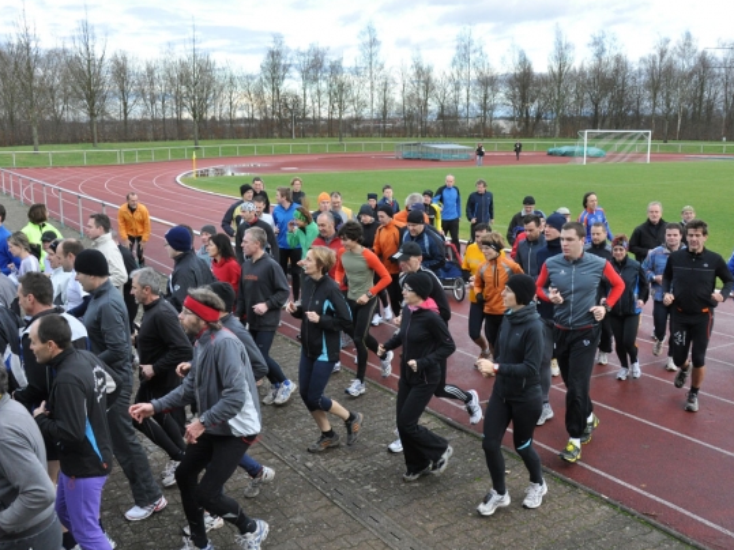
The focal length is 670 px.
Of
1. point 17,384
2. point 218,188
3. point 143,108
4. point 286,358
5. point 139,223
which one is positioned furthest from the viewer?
point 143,108

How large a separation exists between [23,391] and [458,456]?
3.77m

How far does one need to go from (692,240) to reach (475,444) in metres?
3.34

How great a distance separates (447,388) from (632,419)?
227 centimetres

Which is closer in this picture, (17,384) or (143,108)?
(17,384)

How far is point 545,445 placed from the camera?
653cm

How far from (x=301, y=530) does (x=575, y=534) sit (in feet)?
6.76

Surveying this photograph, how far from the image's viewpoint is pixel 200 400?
4467 mm

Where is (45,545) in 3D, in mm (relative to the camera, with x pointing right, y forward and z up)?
(-1653, 3407, -1391)

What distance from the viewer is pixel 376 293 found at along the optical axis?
24.7 ft

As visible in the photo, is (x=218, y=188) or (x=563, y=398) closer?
(x=563, y=398)

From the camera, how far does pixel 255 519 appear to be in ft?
16.5

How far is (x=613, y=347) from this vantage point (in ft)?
33.7

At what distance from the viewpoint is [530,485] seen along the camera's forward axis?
220 inches

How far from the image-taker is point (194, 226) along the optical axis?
2064cm

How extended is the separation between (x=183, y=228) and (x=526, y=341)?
3907mm

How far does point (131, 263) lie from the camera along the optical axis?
8.64 metres

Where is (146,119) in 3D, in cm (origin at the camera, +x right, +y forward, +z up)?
(-2515, 7587, 1776)

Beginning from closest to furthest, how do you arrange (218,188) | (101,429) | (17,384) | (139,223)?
1. (101,429)
2. (17,384)
3. (139,223)
4. (218,188)

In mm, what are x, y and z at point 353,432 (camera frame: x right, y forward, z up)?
(-133, 6482, -1533)

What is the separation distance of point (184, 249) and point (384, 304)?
4.48 meters

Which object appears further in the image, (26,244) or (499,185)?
(499,185)

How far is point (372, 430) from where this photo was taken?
22.4ft
